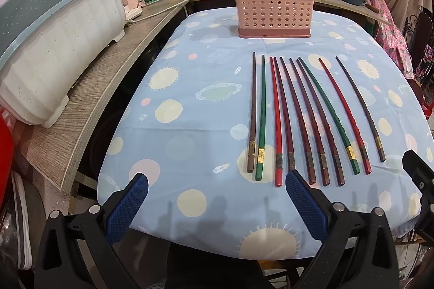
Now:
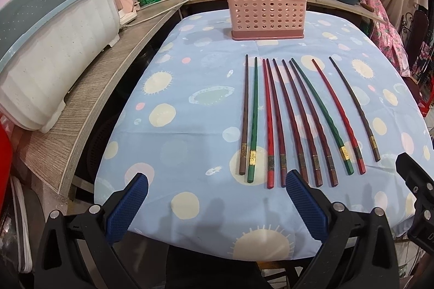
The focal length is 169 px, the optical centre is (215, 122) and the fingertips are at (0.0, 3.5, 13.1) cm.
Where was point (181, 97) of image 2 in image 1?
[188, 93]
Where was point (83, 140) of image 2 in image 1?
[87, 135]
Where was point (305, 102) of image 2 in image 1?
[313, 100]
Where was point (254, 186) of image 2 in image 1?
[262, 184]
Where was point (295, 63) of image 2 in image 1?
[302, 62]
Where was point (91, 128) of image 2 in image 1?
[95, 123]
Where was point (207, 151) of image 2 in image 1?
[213, 148]
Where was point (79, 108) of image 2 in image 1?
[83, 103]
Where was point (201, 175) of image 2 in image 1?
[208, 172]
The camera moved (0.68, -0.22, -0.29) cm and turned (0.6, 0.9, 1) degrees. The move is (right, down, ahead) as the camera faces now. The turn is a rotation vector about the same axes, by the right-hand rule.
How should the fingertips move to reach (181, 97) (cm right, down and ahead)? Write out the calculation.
In image 1: (188, 93)
Lens distortion: small
Without the rotation = (188, 93) rotated by (-0.6, -0.9, -1) degrees = (185, 95)
Disparity in x = 185 − 181 = 4 px, too small to triangulate
Depth ≈ 28.3 cm
Right of the camera ≈ -5.9 cm
Down from the camera ≈ -4.4 cm
Offset = (right, down, depth) − fingertips = (-5.9, -4.4, 28.3) − (0.0, 3.5, 13.1) = (-5.9, -7.9, 15.2) cm
Is that point where the fingertips would close? no
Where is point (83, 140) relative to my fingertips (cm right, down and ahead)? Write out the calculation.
In image 1: (87, 135)
Lens distortion: too large to triangulate
Depth ≈ 19.4 cm
Right of the camera ≈ -19.6 cm
Down from the camera ≈ 2.6 cm
Offset = (right, down, depth) − fingertips = (-19.6, 2.6, 19.4) − (0.0, 3.5, 13.1) = (-19.6, -0.9, 6.3) cm
Is that point where the fingertips would close? no
